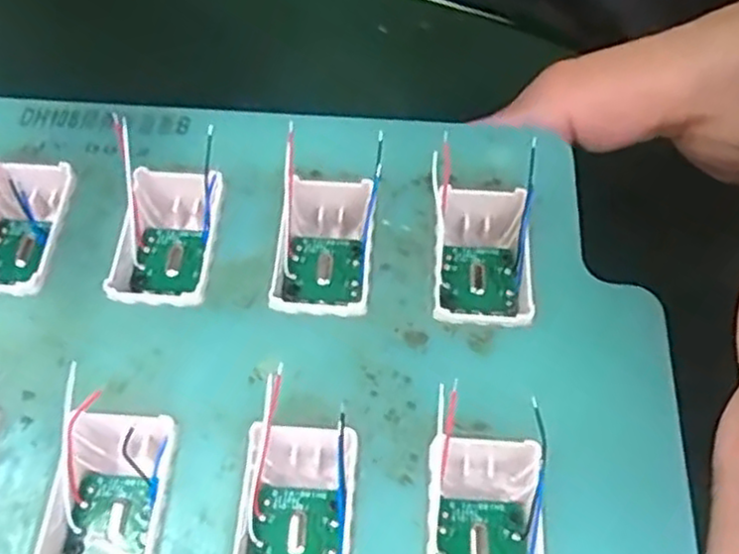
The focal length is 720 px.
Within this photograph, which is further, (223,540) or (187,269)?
(187,269)

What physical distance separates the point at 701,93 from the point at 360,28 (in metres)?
0.106

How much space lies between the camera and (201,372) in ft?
0.433

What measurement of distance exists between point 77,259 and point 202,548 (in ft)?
0.214

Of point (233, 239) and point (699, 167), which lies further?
point (699, 167)

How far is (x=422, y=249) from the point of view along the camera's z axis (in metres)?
0.147

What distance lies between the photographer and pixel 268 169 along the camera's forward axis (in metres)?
0.157

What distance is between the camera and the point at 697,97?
6.15 inches

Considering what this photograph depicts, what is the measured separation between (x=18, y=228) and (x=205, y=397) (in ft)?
0.207

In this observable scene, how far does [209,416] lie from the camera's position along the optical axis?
127mm

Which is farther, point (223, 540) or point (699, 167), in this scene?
point (699, 167)

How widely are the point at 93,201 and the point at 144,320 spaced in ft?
0.103

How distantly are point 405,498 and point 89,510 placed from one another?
0.186 ft

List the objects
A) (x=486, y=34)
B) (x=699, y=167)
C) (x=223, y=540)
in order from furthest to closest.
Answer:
(x=486, y=34) > (x=699, y=167) > (x=223, y=540)

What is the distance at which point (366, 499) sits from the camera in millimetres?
119

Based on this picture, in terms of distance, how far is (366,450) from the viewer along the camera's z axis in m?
0.124

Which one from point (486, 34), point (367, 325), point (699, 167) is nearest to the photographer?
point (367, 325)

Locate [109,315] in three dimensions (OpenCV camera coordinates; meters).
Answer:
(-0.051, 0.008, 0.139)

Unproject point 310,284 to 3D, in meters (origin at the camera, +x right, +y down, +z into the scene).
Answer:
(-0.012, 0.002, 0.151)

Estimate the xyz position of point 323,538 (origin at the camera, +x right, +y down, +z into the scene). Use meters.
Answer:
(-0.008, 0.046, 0.123)

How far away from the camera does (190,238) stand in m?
0.157

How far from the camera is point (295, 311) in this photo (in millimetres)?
140

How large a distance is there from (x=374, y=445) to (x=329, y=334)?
0.024 metres
